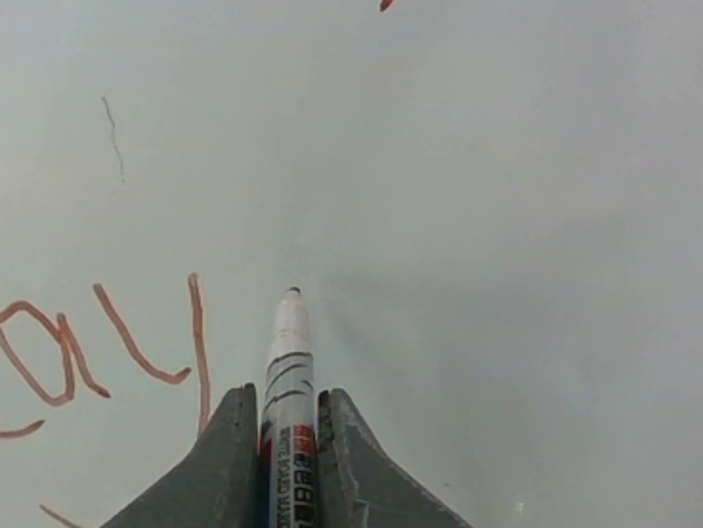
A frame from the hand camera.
So how far away from us is the surface at (623, 268) in this picture? No need to be exact.
roughly 0.23 m
distance camera the surface at (482, 182)
No need to be exact.
roughly 0.23 m
What distance separates the surface at (596, 196) from the camera? No need to be exact.
roughly 0.23 m
From where this photo was taken, how far away is the surface at (585, 291)? No need to be exact.
roughly 0.24 m
